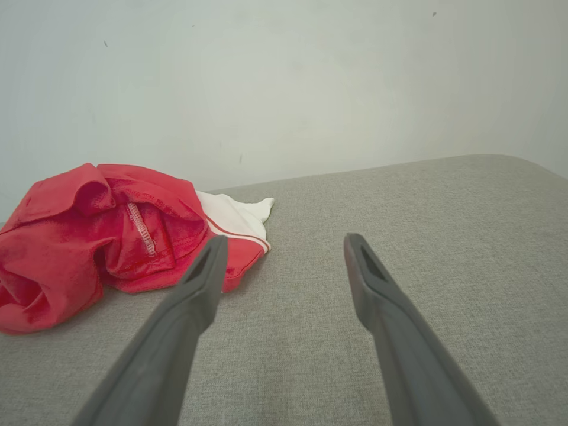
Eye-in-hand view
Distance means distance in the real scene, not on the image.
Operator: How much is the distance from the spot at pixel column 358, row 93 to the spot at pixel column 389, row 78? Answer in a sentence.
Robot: The estimated distance from the spot at pixel column 389, row 78 to the spot at pixel column 358, row 93 is 0.061 metres.
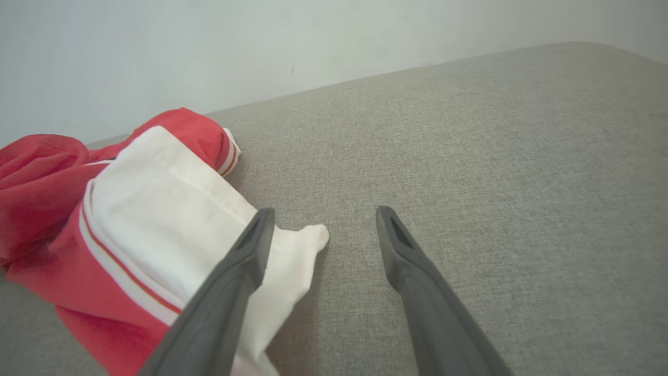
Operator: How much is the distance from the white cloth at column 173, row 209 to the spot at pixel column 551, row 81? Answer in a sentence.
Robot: The estimated distance from the spot at pixel column 551, row 81 to the white cloth at column 173, row 209 is 0.332 metres.
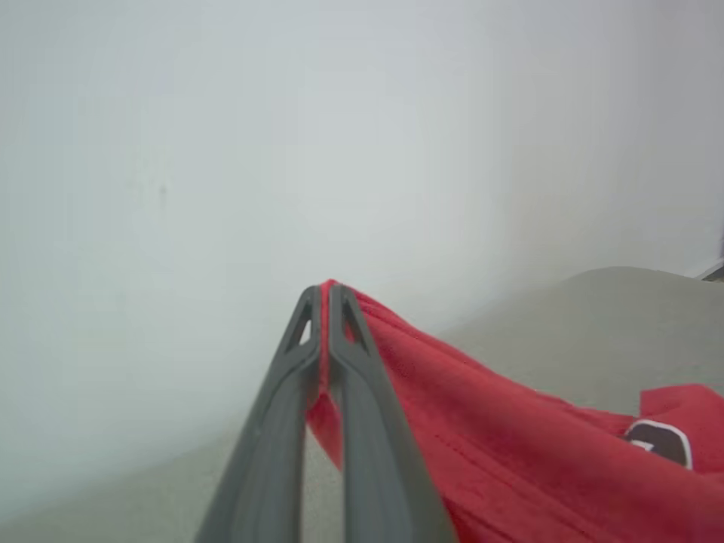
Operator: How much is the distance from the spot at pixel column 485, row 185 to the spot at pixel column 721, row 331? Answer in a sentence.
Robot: The estimated distance from the spot at pixel column 721, row 331 to the spot at pixel column 485, row 185 is 0.366 metres.
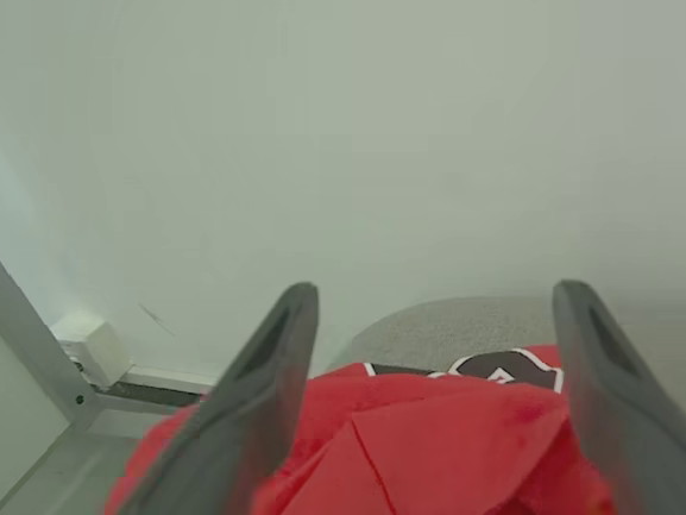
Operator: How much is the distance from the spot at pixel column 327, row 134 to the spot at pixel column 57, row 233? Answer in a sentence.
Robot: The estimated distance from the spot at pixel column 57, row 233 to the spot at pixel column 327, row 134 is 0.451 metres.
